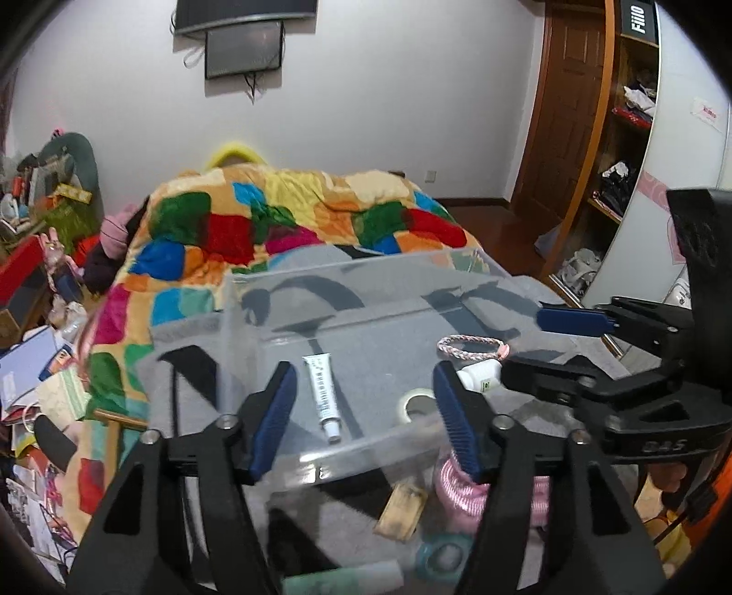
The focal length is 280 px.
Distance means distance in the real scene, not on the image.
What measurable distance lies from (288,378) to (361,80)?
173.0 centimetres

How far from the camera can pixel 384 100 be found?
1.406m

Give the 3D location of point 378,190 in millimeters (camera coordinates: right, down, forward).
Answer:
(35, -314, 790)

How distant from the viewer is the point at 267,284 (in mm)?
228

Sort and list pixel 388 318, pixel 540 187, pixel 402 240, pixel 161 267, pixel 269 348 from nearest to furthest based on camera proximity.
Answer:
pixel 269 348 → pixel 388 318 → pixel 161 267 → pixel 402 240 → pixel 540 187

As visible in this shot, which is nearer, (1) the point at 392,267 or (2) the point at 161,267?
(1) the point at 392,267

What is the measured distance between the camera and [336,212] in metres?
0.766

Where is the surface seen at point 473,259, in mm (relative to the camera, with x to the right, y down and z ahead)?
(118, -41, 294)

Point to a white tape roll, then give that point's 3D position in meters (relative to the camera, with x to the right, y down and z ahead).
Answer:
(414, 405), at (0.036, 0.082, 0.200)

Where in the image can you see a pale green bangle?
(424, 560)

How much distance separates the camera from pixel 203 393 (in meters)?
0.205

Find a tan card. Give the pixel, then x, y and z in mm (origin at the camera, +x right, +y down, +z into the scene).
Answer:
(400,510), at (22, 138, 142)

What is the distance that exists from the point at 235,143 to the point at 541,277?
6.133ft

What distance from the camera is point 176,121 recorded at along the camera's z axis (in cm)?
102.5

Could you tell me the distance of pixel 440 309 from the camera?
0.317 metres

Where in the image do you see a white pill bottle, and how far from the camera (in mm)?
[480,373], 212 mm

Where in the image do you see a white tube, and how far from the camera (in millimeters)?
(325, 393), 204 millimeters

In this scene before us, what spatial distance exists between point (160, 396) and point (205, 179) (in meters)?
0.614

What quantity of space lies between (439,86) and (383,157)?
0.648 metres

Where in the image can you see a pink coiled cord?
[462,489]

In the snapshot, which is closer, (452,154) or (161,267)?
(161,267)

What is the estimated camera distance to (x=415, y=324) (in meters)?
0.296

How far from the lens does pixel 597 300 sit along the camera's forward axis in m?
1.039
